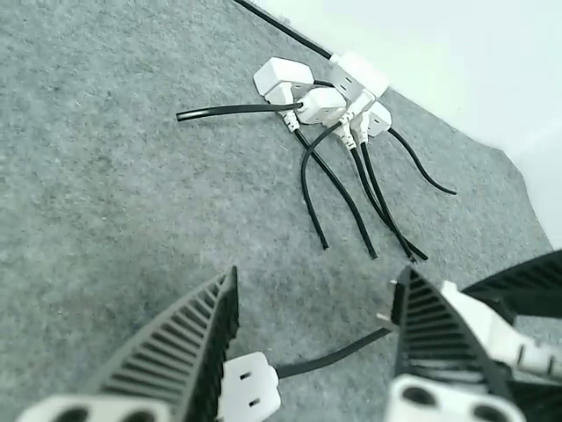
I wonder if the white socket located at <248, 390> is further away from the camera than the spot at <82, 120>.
no

